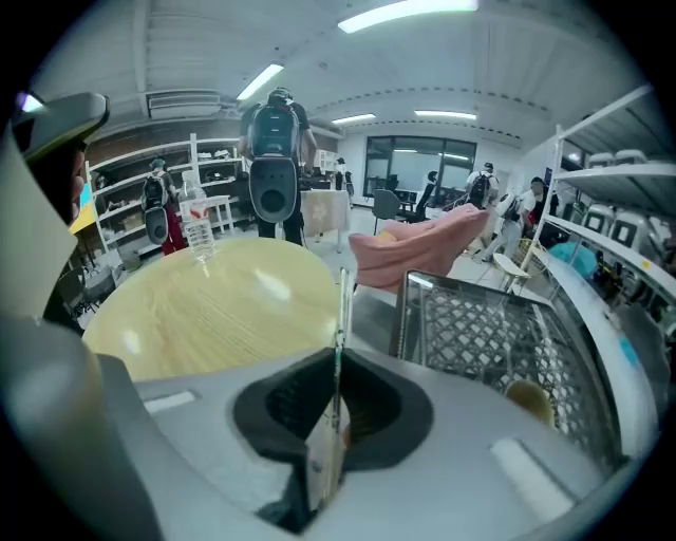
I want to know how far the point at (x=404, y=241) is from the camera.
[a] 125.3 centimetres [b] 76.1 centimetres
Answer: [b] 76.1 centimetres
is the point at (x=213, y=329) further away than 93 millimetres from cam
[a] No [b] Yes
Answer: [b] Yes
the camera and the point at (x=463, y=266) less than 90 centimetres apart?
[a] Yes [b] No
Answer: [b] No
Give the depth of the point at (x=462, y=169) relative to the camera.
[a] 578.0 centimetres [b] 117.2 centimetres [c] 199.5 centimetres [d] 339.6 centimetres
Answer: [d] 339.6 centimetres
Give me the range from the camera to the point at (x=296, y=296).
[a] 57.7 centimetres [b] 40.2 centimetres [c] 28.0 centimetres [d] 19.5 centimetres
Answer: [c] 28.0 centimetres
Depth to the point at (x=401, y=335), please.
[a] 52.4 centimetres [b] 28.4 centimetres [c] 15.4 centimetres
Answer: [b] 28.4 centimetres
